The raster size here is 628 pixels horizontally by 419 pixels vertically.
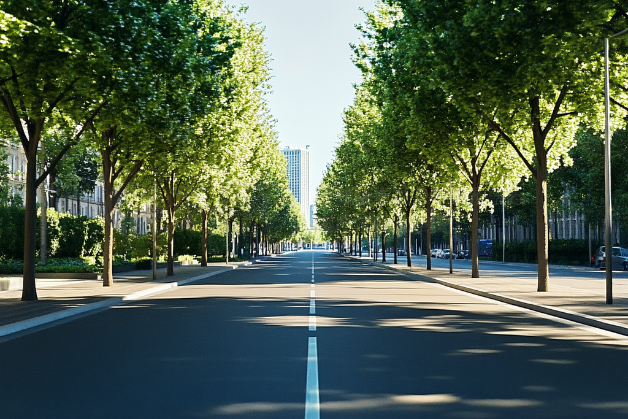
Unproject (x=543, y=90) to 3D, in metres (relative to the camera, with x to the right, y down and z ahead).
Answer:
(6.02, -3.13, 18.94)

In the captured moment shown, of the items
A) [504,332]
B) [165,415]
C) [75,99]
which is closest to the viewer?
[165,415]

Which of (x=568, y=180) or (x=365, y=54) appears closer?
(x=365, y=54)

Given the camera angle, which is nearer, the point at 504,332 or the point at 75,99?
the point at 504,332

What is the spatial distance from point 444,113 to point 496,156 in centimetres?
711

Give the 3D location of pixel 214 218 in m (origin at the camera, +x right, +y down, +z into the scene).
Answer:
(-10.60, 0.98, 76.62)

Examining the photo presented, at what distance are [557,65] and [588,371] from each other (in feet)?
37.7

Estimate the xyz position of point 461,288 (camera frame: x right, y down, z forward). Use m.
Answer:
(4.99, 2.66, 24.38)

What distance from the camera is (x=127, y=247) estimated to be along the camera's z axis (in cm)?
5234

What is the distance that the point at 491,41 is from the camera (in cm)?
1872

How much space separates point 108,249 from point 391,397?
19.4 meters

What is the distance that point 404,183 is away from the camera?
1722 inches

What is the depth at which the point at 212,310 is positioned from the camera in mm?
16250

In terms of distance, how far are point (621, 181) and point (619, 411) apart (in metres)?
44.2

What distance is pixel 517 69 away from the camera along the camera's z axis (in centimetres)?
1820

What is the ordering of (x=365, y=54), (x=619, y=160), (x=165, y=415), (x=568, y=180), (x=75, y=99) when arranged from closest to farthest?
(x=165, y=415) → (x=75, y=99) → (x=365, y=54) → (x=619, y=160) → (x=568, y=180)

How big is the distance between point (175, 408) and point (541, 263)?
55.2ft

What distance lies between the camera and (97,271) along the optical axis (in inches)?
1223

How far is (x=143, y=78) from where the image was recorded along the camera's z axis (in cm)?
1633

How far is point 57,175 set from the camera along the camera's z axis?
147 feet

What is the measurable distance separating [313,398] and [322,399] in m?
0.08

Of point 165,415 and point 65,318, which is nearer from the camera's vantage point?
point 165,415

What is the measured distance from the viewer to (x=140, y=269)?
40.2 m
